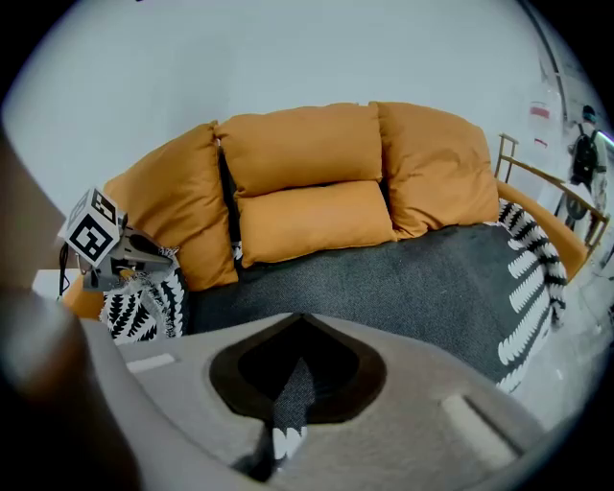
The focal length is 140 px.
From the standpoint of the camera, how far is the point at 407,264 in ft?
0.862

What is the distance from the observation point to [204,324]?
0.690 feet

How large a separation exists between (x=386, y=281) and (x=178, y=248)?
0.411 meters

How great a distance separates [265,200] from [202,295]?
23.7 cm

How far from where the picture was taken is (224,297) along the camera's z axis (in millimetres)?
250

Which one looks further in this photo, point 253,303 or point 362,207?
point 362,207

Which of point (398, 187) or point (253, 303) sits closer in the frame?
point (253, 303)

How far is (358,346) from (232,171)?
330mm

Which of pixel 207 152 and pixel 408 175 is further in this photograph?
pixel 408 175

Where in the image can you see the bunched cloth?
(145,308)

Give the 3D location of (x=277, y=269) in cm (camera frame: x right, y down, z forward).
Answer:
(-5.5, 5.3, 28.5)

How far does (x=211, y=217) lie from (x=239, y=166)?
119 mm

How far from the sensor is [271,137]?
228mm

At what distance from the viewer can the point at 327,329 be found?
79mm

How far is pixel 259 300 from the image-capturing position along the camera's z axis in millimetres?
233

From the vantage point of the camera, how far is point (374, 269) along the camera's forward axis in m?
0.267

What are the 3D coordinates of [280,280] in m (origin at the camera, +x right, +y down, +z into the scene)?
(-0.045, 0.067, 0.257)

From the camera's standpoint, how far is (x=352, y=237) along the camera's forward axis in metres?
0.303
